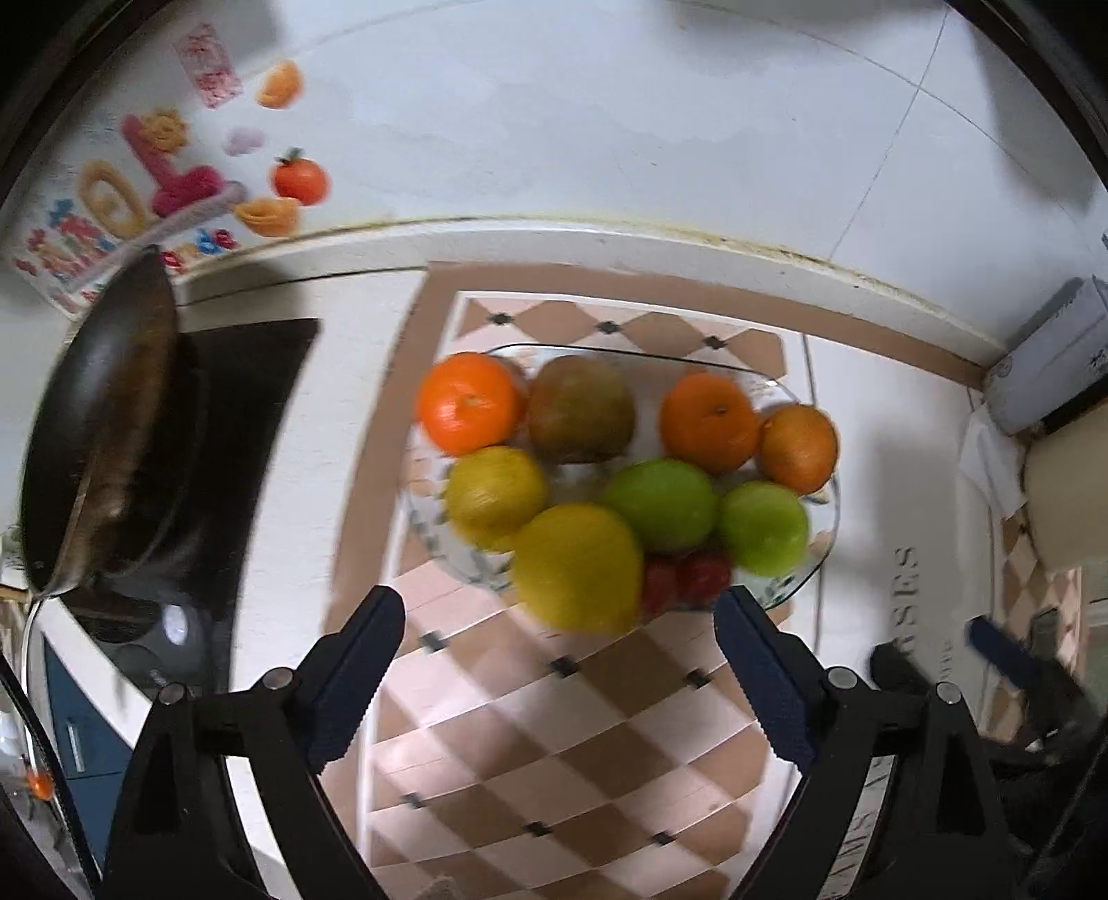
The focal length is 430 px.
Planning a pinch grasp on the large yellow fruit at (579, 557): how wide is it? Round it. Answer: 6 cm
Which is nearer to the camera, would you say: the large yellow fruit at (579, 557) or the big lemon at (494, 489)? Answer: The large yellow fruit
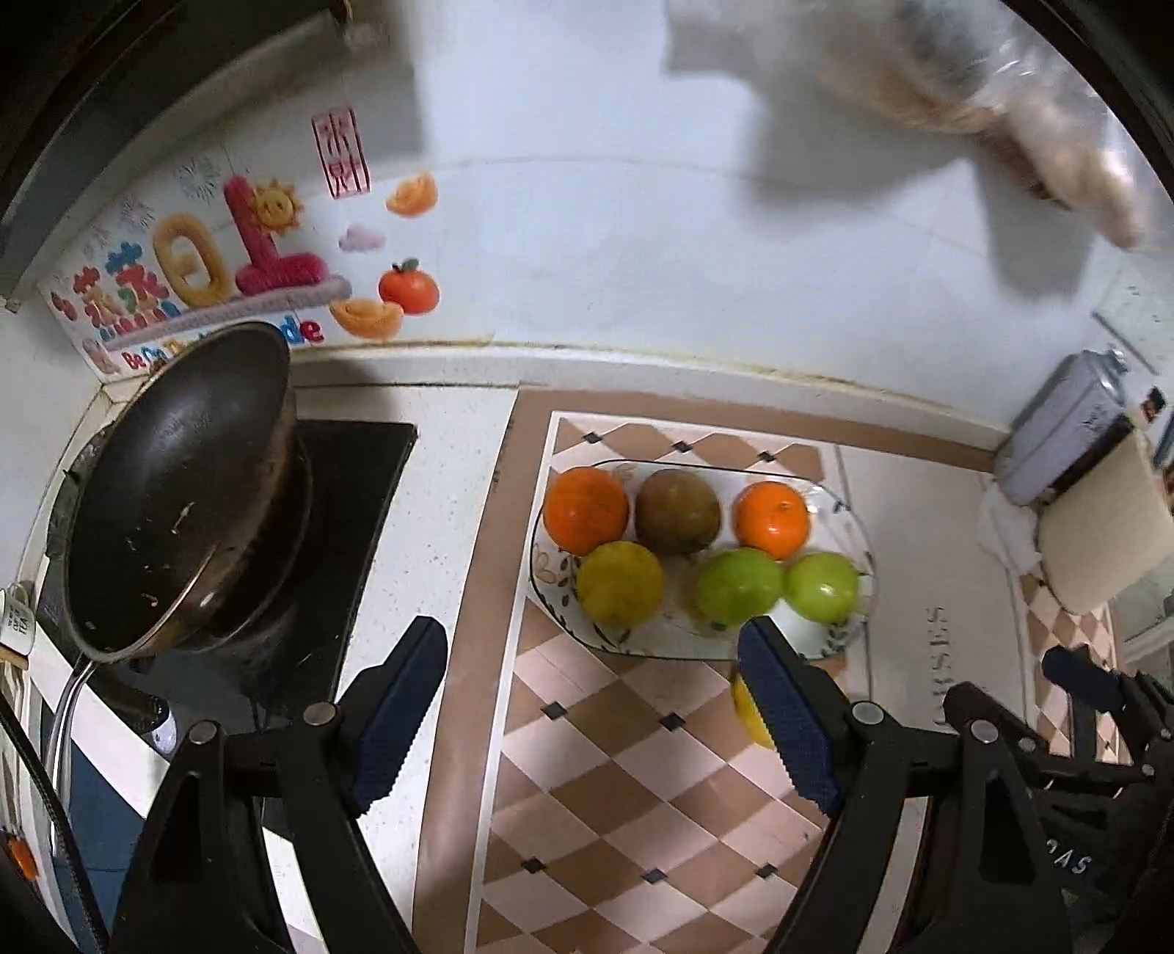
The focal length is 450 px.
Planning a pinch grasp on the lemon at (621, 581): how wide is it? Round it. Answer: 6 cm
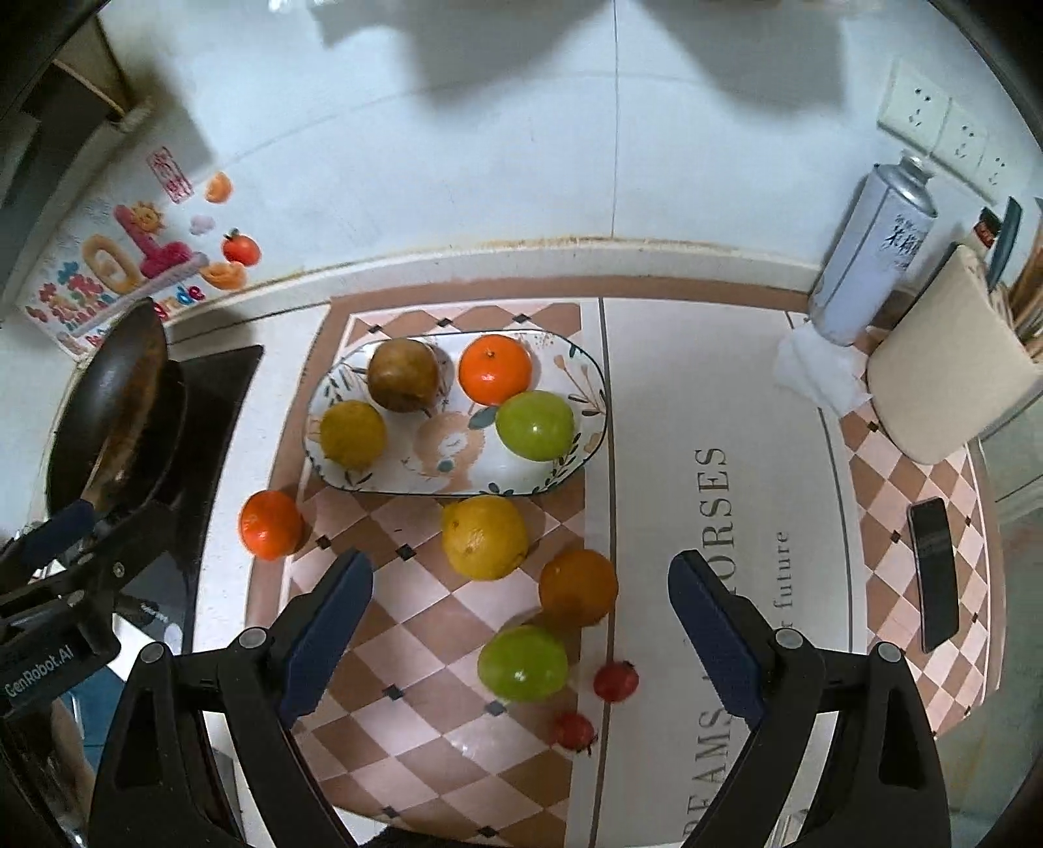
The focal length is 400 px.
Planning a pinch grasp on the yellow lemon at (483, 531): how wide is it? Round it. Answer: 6 cm
